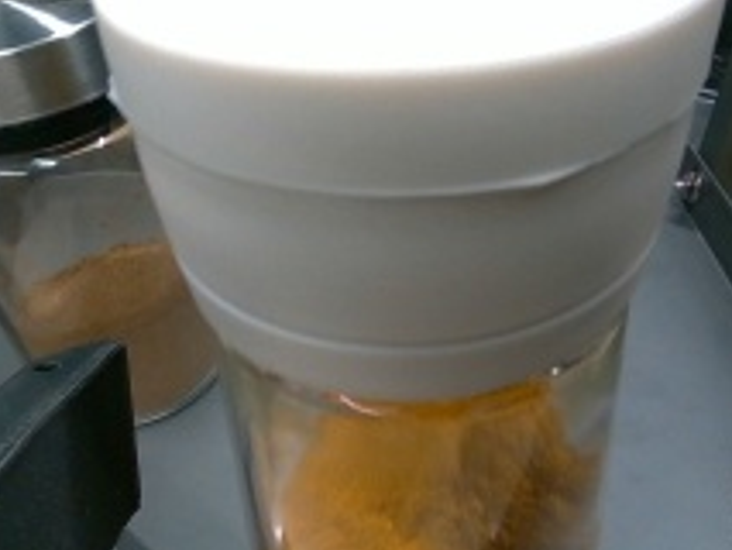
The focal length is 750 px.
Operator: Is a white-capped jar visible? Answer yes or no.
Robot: Yes
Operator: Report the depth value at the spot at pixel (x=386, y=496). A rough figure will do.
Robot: Roughly 4 inches
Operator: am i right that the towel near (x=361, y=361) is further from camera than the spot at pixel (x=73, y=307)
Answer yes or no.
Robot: I don't see any towel in this image.
